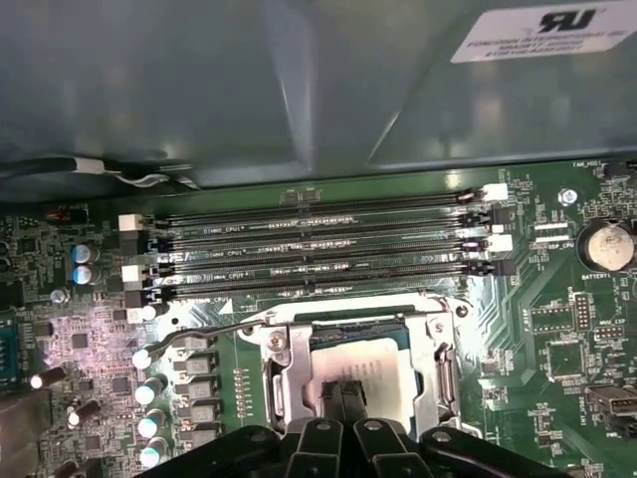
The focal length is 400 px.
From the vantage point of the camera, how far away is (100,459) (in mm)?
174

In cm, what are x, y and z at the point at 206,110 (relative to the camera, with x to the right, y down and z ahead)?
(-2.7, -3.3, 9.7)

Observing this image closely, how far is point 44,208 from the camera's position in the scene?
161 mm

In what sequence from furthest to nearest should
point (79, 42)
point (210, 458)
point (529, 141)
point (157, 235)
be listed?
point (157, 235) > point (529, 141) > point (210, 458) > point (79, 42)

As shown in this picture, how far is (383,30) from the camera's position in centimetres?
6.3

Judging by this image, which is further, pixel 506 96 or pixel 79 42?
pixel 506 96

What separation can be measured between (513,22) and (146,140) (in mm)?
99

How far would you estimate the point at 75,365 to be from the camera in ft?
0.57

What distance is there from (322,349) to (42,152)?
123 mm

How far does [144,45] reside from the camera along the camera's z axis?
6.7 cm

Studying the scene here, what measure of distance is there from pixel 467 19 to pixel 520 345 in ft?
0.51

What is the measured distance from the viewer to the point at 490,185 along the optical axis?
6.26 inches

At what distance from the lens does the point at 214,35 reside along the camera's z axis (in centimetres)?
6.5

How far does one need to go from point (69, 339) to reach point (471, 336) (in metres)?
0.18

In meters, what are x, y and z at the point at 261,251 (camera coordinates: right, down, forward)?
(-0.025, 0.003, 0.174)

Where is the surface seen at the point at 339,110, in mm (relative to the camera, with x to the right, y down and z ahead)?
(6, -34, 98)

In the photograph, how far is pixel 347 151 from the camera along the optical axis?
0.14 metres

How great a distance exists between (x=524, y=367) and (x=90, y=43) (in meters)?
0.19

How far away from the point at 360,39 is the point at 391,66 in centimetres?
1.2

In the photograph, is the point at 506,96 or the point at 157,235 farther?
the point at 157,235

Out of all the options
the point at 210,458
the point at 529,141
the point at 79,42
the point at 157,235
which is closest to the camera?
the point at 79,42

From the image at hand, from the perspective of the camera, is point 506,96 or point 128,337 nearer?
point 506,96

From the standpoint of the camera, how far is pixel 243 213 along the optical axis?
175mm
